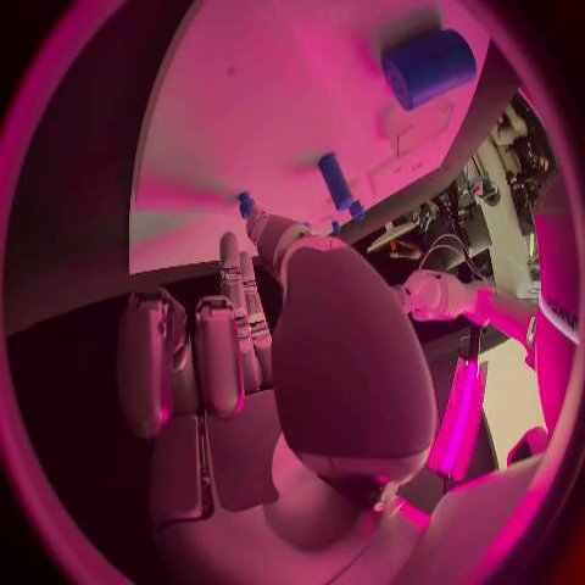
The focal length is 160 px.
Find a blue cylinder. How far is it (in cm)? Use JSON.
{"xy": [332, 173], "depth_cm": 11.7}
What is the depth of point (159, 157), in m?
0.061
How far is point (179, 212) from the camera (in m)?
0.109
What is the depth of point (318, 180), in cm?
15.6
